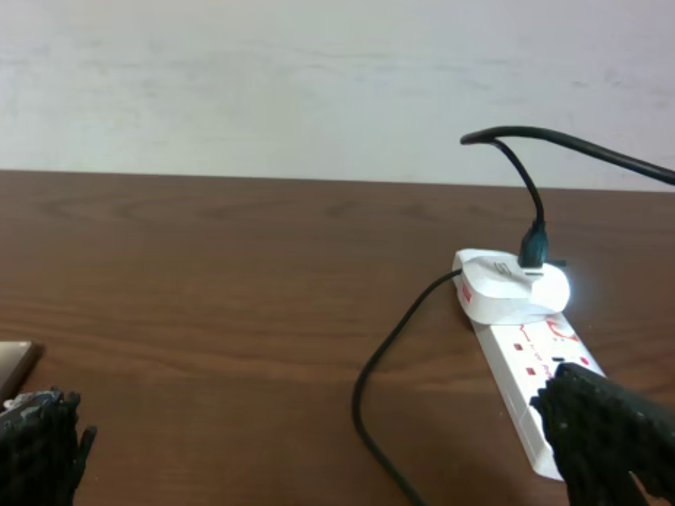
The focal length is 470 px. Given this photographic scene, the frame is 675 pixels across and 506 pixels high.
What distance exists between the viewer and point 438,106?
0.563 metres

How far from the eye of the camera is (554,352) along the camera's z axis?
1.064 feet

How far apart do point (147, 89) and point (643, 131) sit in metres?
0.586

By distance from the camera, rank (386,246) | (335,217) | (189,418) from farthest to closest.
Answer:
(335,217) > (386,246) > (189,418)

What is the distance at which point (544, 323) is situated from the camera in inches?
13.78

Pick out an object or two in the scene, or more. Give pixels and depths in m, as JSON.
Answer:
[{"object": "charger", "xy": [509, 285], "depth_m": 0.349}]

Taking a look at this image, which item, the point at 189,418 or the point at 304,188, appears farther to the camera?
the point at 304,188

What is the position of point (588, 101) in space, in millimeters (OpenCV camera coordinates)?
(286, -175, 565)

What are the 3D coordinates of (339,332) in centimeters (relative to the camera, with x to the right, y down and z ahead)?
(0.1, 6.0, 36.2)

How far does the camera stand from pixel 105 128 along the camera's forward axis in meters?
0.557

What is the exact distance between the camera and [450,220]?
528mm

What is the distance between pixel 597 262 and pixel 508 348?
20.4 centimetres

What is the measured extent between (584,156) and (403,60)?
25.4 cm

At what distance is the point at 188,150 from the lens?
1.892ft

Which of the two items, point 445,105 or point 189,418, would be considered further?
point 445,105

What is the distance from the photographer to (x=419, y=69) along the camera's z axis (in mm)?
540

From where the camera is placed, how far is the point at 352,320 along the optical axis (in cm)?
37.5

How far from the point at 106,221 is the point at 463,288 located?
0.364m
